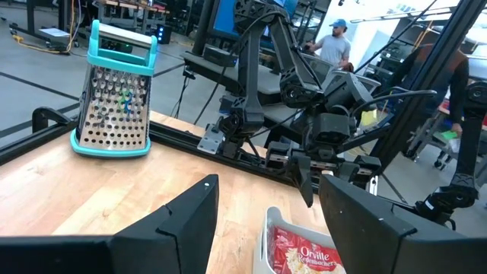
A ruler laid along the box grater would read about 24.9 centimetres.
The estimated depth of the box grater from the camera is 49.1 centimetres.
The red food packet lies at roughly 38.5 centimetres from the camera.
